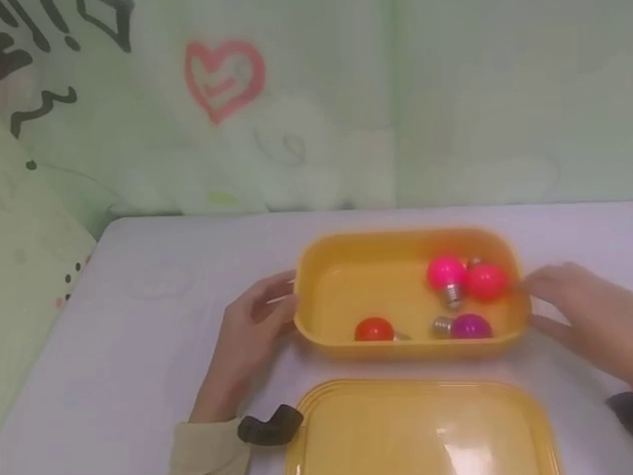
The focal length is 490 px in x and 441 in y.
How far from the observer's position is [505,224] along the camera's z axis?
0.66 meters

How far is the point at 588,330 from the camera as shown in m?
0.37

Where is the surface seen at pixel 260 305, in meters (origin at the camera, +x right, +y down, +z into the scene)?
(-0.059, 0.079, 0.518)

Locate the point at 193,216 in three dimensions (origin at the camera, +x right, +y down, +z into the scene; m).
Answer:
(-0.186, -0.037, 0.749)

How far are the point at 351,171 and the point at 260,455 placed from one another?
0.39 m

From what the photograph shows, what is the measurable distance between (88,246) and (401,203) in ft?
1.47

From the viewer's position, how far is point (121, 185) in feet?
2.34

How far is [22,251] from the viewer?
55.8 centimetres

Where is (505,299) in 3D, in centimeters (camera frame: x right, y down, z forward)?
(21.2, 7.6, 54.1)

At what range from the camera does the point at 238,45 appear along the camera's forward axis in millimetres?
545

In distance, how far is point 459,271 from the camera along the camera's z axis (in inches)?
21.84

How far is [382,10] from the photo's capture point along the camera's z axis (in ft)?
1.62

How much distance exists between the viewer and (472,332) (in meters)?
0.51

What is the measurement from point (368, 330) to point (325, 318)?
0.07 m

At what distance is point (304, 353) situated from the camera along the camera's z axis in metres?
0.56
